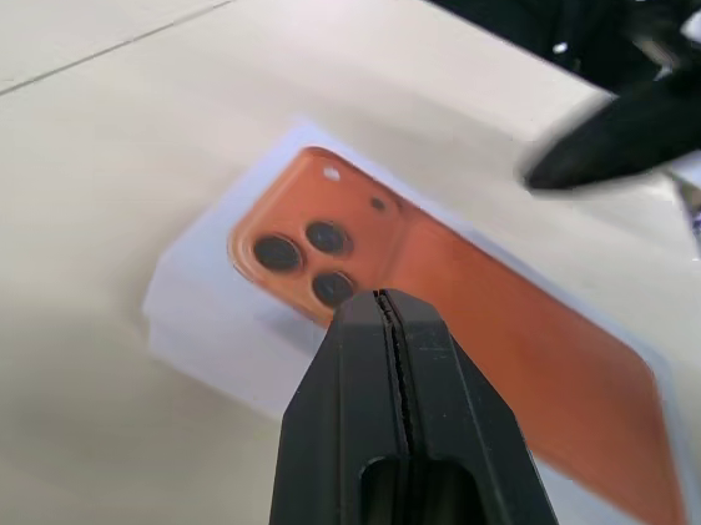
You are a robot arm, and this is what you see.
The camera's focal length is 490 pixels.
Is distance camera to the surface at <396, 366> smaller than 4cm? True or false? False.
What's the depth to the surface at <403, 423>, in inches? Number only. 2.4
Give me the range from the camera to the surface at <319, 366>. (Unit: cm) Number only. 7.2
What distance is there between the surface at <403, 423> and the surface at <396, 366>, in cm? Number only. 0.9
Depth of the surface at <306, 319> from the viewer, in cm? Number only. 12.5
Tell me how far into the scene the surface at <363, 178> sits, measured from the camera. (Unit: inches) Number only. 7.3
